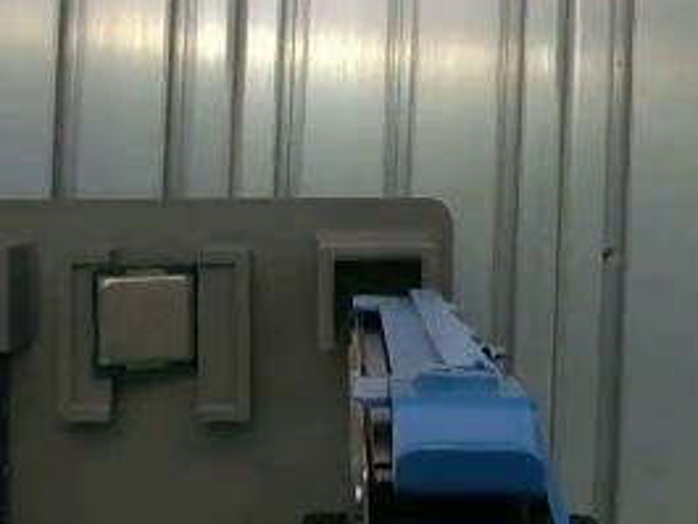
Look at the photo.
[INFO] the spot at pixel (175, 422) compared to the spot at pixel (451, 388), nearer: the spot at pixel (451, 388)
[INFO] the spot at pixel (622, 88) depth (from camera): 37.8cm
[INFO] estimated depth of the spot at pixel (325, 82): 37.2cm
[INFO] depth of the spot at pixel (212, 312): 36.3cm
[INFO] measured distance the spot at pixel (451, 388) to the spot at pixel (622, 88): 26.6cm
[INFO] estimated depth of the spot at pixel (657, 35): 37.2cm
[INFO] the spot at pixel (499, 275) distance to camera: 37.9cm
